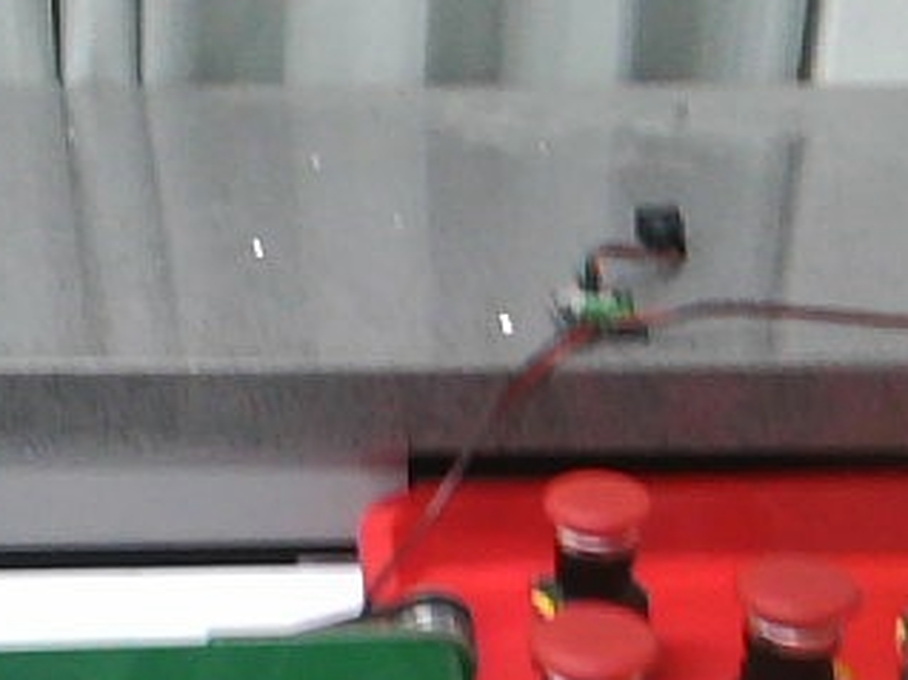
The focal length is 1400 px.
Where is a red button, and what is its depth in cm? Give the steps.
Position in the image: (598, 644)
Edge pixels: (532, 642), (655, 642)
Apparent size = 655 - 532 = 123 px
Actual size ~ 3.5 cm
Depth = focal length * actual size / apparent size = 1400 * 3.5 / 123 = 39.8 cm
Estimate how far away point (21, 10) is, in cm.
108.7
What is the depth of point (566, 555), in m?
0.48
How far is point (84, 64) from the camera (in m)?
1.11
